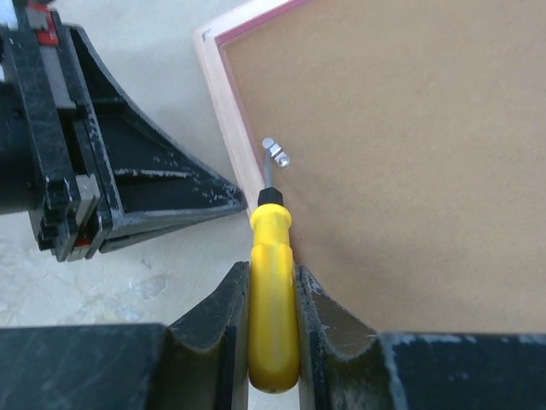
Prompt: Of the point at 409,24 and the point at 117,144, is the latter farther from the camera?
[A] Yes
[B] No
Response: [B]

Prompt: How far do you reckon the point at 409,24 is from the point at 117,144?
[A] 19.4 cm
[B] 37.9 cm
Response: [A]

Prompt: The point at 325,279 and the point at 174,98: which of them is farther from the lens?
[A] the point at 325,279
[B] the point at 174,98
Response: [B]

